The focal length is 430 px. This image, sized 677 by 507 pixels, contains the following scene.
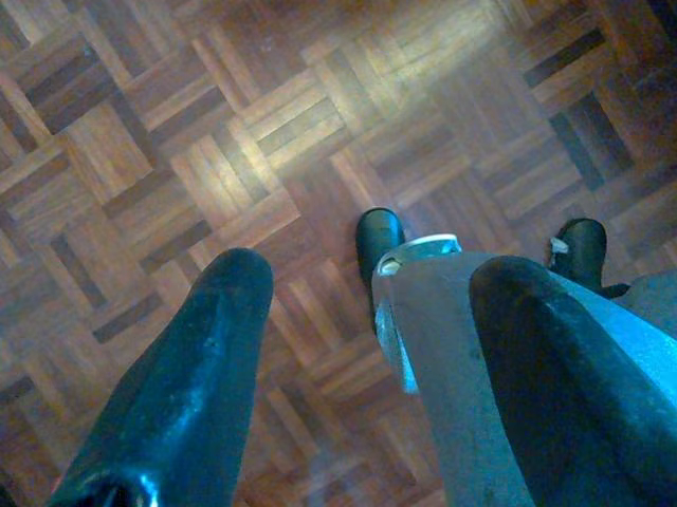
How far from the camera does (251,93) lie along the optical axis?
624mm

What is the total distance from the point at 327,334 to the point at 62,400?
43.6 centimetres

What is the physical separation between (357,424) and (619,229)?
49.3 centimetres

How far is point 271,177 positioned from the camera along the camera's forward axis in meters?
0.636

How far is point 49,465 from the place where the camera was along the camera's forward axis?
2.263 ft

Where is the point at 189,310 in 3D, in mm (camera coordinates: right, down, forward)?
(-24, 10, 70)

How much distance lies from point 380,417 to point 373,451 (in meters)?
0.058

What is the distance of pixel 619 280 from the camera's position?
0.639 meters

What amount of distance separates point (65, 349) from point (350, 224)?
1.608ft

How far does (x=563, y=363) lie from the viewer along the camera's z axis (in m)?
0.065

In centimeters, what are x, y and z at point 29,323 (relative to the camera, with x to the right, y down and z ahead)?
(-48.9, 11.4, 67.5)

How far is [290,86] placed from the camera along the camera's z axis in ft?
2.040

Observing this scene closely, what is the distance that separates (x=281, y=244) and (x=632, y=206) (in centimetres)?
52.0

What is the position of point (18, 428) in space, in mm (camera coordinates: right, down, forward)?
(-514, 284, 688)

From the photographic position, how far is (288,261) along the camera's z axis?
649 mm

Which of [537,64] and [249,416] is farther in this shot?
[537,64]

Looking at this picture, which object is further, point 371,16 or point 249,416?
point 371,16

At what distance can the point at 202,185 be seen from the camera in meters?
0.640

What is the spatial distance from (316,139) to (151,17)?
29.4 centimetres

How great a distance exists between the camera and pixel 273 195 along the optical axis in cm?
63.9
